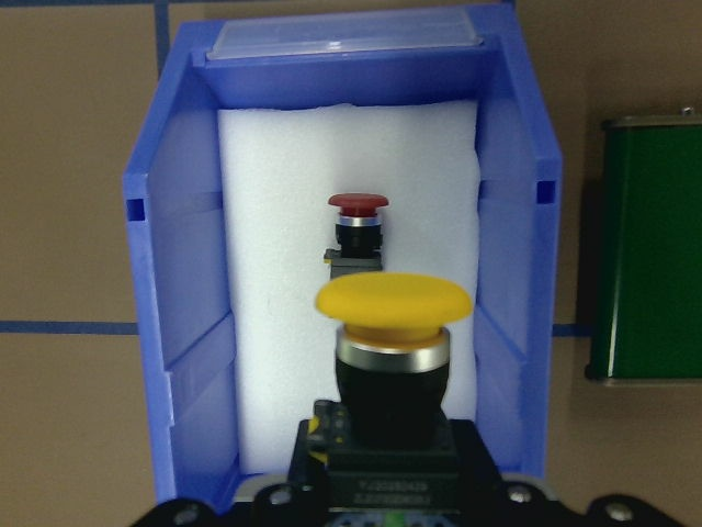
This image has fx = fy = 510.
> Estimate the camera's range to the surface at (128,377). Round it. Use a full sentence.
Measured from the camera, the surface at (128,377) is 0.40 meters away.
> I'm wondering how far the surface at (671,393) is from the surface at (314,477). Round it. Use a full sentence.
A straight line from the surface at (314,477) to the surface at (671,393) would be 0.37 meters long.
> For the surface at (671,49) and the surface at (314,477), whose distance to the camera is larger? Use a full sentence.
Of the surface at (671,49) and the surface at (314,477), the one farther from the camera is the surface at (671,49).
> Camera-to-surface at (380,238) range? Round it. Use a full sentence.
The camera is separated from the surface at (380,238) by 0.32 meters.
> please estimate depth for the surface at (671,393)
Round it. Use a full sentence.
The z-distance from the camera to the surface at (671,393) is 0.39 meters.
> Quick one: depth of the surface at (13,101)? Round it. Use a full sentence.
Relative to the camera, the surface at (13,101) sits at a depth of 0.37 meters.
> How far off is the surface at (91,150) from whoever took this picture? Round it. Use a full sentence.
The z-distance from the camera to the surface at (91,150) is 0.37 meters.
